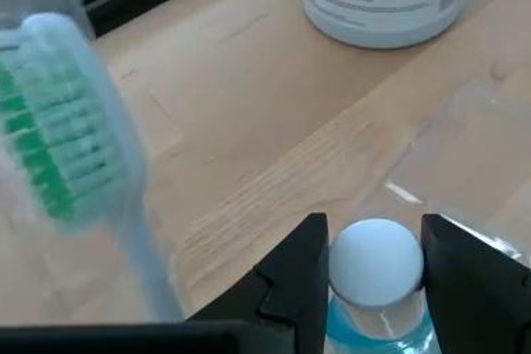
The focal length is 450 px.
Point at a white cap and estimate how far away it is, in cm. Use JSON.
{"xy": [377, 265], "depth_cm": 9.7}
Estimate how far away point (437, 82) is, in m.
0.25
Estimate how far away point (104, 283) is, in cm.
20.0
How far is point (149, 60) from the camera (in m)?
0.28
